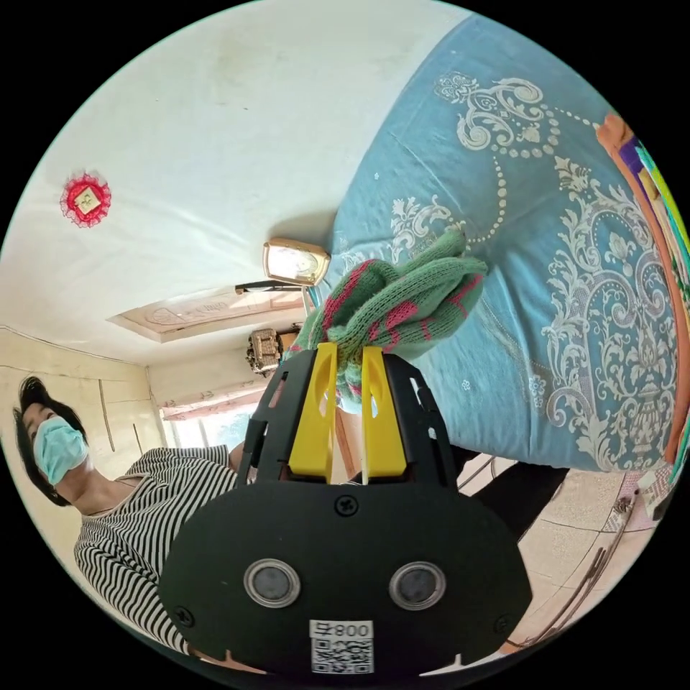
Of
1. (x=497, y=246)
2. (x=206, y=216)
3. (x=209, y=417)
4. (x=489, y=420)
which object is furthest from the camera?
(x=209, y=417)

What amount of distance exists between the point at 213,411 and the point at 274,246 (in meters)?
2.947

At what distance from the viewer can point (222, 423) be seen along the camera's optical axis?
286.9 cm

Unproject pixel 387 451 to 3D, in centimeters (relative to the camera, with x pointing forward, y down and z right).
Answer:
(6.4, 3.5, 1.4)

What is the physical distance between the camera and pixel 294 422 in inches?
2.82

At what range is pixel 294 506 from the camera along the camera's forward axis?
1.70 inches

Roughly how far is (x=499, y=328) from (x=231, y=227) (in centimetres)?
98.8

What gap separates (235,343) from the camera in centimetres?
272.3

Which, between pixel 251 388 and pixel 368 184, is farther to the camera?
pixel 251 388

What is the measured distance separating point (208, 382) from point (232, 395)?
484 millimetres

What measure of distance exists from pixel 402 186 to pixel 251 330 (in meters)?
2.350

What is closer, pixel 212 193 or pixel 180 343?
pixel 212 193

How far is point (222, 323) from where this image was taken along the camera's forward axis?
197.6 centimetres

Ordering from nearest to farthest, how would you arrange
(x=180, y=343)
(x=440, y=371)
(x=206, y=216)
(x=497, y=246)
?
(x=497, y=246), (x=440, y=371), (x=206, y=216), (x=180, y=343)

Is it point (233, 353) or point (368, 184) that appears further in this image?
point (233, 353)

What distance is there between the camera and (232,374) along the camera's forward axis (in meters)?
2.868

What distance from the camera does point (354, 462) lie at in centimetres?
323.8

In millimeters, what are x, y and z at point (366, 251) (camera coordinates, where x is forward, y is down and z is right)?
(631, -334, 64)

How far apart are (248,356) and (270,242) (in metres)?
2.089

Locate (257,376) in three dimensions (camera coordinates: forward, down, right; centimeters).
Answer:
(295.8, 41.1, -142.0)

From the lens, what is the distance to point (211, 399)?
8.760 feet

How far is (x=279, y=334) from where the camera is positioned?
8.453 feet

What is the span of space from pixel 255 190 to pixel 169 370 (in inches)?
134.67
